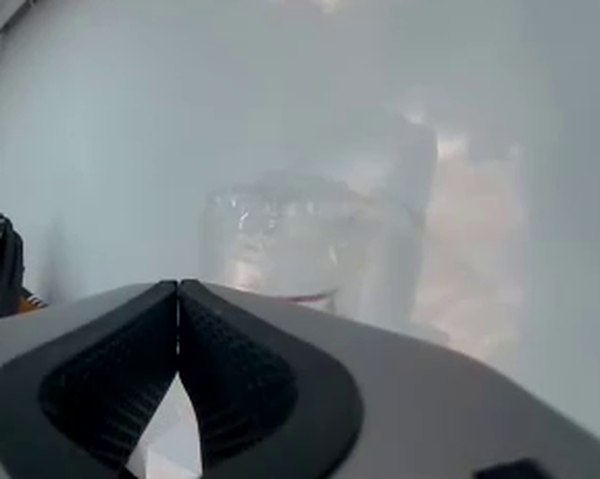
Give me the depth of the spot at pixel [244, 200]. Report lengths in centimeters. 44.5 cm
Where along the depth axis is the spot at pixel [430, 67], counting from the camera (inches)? 23.2 in
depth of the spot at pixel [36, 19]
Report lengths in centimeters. 118.4 cm
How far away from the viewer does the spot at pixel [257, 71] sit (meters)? 0.728 m
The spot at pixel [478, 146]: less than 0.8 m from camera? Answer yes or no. yes
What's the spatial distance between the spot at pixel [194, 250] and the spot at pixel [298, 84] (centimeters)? 53.0 cm
